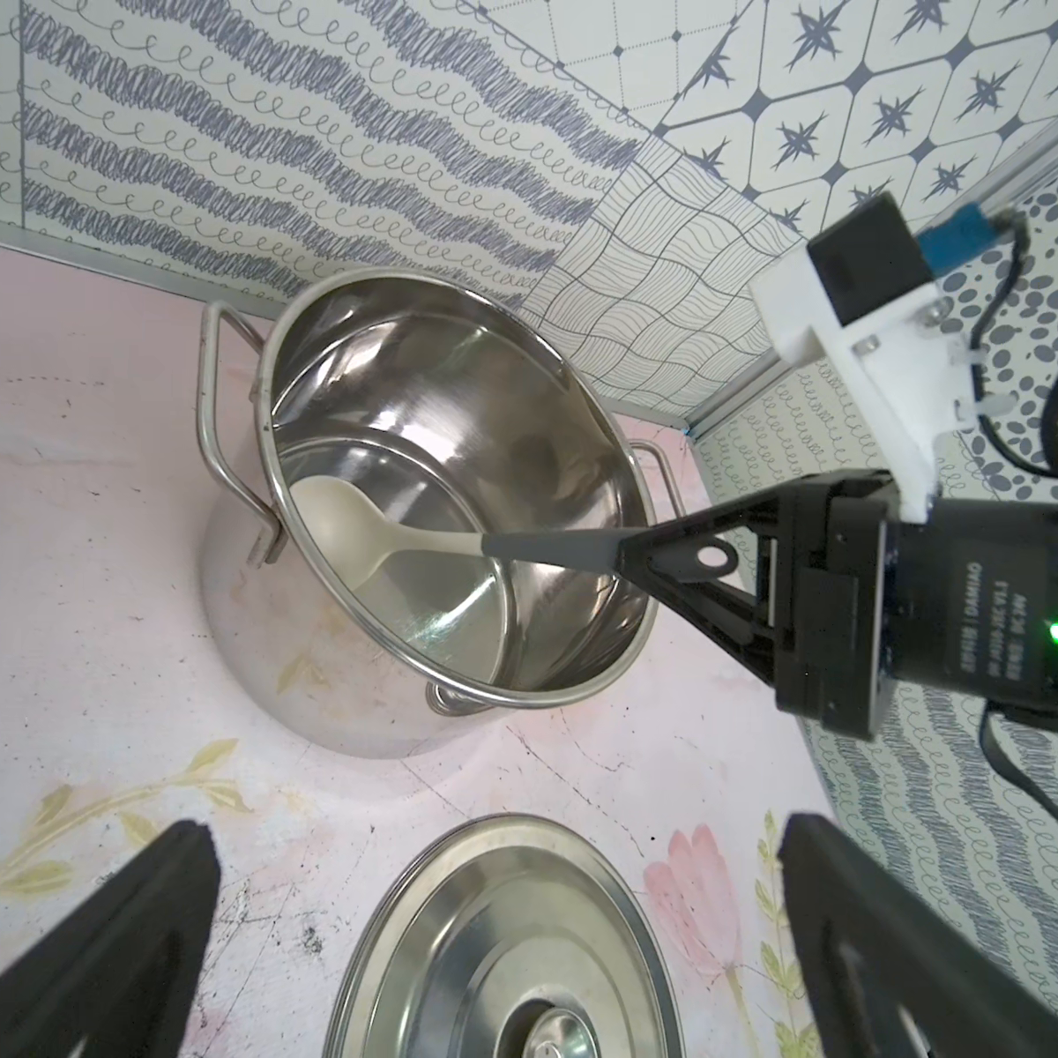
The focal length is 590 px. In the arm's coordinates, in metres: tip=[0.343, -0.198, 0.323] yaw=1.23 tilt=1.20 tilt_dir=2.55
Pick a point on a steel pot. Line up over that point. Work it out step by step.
Steel pot: at (412, 394)
Where the gripper would land: (182, 958)
Error right in the image ≈ 0.054 m
Error up in the image ≈ 0.341 m
Image right, in the arm's axes = (cos(yaw), sin(yaw)) = (cos(1.23), sin(1.23)) = (0.334, 0.942)
Image up, in the arm's axes = (-sin(yaw), cos(yaw)) = (-0.942, 0.334)
Move = error right * image right + error up * image up = 0.054 * (0.334, 0.942) + 0.341 * (-0.942, 0.334) = (-0.303, 0.165) m
New position = tip + move = (0.343, -0.198) + (-0.303, 0.165) = (0.040, -0.033) m
Length of the move = sqrt((-0.303)^2 + 0.165^2) = 0.345 m
Lined up already (within 0.02 m)? 0.345 >= 0.02, so no
